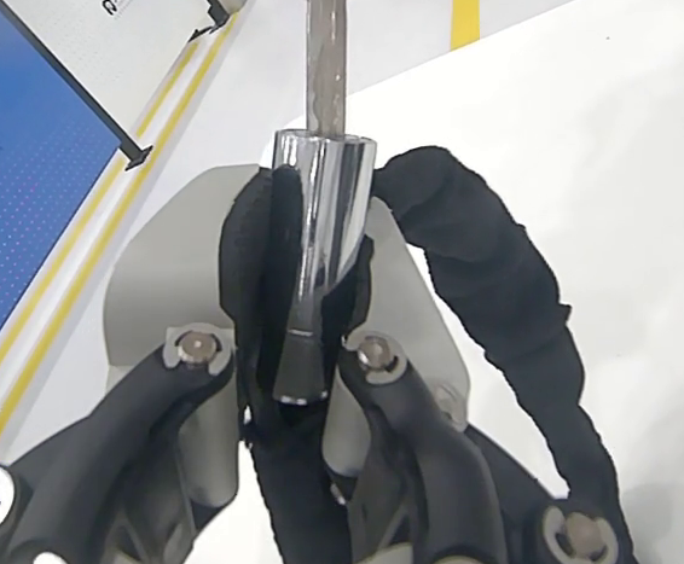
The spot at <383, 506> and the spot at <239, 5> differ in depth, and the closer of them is the spot at <383, 506>.
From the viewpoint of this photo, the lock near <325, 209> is 0.10 meters away.
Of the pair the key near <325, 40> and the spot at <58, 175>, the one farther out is the spot at <58, 175>.
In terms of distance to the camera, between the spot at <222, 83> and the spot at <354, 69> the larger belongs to the spot at <222, 83>.
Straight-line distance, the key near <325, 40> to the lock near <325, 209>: 0.03 meters.
